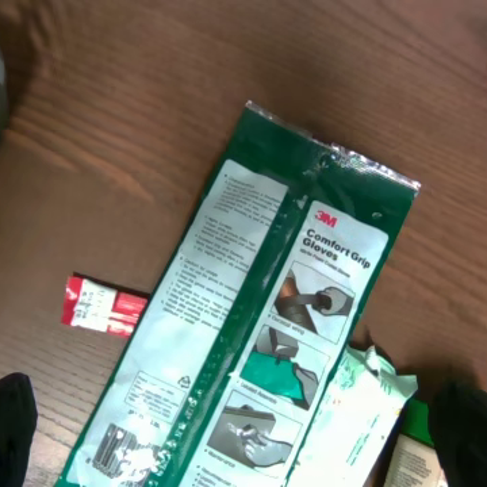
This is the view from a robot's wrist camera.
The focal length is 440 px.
Which way does the green glove package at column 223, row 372 slide in the picture if it's pulled away from the small red packet at column 104, row 309, right or left? -> right
Leave the leftmost of the two items and take the other. Which one gets taken, the small red packet at column 104, row 309 or the green glove package? -> the green glove package
